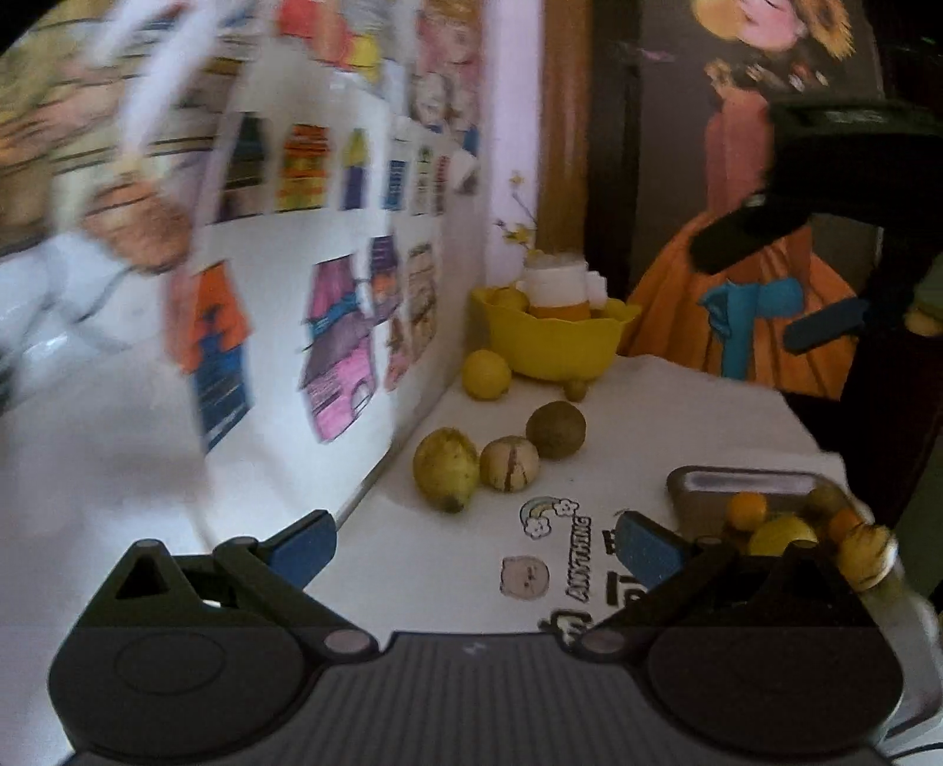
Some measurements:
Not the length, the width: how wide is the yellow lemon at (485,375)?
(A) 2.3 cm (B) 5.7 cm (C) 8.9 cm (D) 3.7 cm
(B) 5.7 cm
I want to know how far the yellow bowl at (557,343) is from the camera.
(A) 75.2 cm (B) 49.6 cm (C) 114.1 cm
(B) 49.6 cm
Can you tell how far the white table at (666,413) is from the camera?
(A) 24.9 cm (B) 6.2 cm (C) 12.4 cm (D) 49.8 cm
(D) 49.8 cm
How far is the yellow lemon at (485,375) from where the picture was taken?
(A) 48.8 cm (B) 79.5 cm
(A) 48.8 cm
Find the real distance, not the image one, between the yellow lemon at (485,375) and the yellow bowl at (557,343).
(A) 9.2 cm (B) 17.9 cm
(A) 9.2 cm
